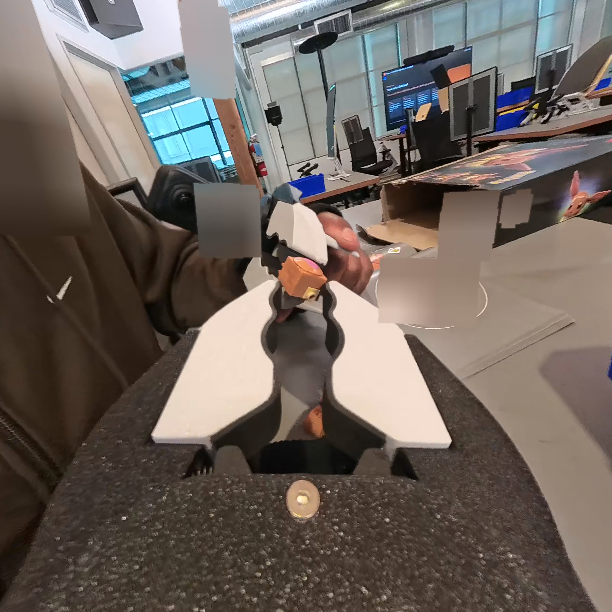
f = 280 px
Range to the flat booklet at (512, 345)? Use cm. It's about 22.7 centimetres away.
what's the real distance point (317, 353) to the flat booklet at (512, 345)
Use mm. 164 millimetres
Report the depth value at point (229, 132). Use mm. About 2674 millimetres.
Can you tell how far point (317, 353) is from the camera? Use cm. 28.1 centimetres from the camera.
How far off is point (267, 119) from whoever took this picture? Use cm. About 483.6 centimetres from the camera.
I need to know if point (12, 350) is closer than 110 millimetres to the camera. No
